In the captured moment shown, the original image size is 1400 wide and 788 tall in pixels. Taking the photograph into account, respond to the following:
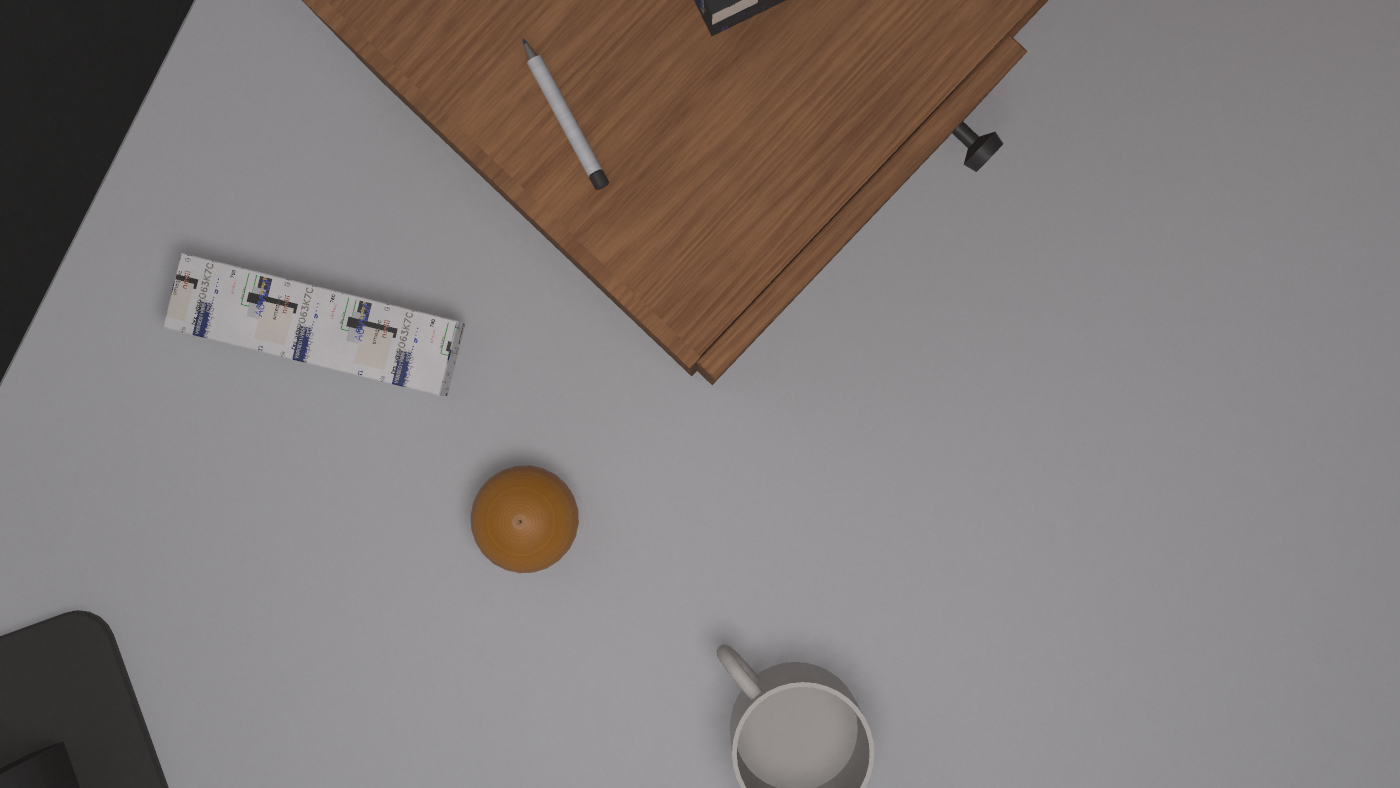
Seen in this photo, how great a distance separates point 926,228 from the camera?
128.6cm

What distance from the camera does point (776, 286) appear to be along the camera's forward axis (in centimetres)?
101.4

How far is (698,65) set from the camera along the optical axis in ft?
3.329

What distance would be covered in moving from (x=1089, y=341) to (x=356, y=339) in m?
0.501

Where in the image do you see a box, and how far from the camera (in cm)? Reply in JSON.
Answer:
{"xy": [314, 325], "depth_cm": 124.6}

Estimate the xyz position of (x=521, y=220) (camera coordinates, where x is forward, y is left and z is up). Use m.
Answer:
(1.286, 0.124, 0.120)

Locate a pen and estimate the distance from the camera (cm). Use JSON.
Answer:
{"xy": [565, 118], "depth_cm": 100.6}

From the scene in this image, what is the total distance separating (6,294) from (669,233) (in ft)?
4.439

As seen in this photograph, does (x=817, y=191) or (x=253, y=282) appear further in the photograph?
(x=253, y=282)

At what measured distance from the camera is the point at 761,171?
1014 millimetres

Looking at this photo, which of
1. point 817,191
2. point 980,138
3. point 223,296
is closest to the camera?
point 817,191

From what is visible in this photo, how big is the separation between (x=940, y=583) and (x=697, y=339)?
356 mm

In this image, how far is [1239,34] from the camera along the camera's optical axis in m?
1.287

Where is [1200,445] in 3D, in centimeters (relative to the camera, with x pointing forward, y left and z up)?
(128.5, -34.6, -3.6)

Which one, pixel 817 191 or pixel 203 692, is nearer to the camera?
pixel 817 191

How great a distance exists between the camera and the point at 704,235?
3.327ft

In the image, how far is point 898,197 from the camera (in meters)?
1.286

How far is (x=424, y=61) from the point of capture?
1.015 m

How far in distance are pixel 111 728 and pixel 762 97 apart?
25.25 inches
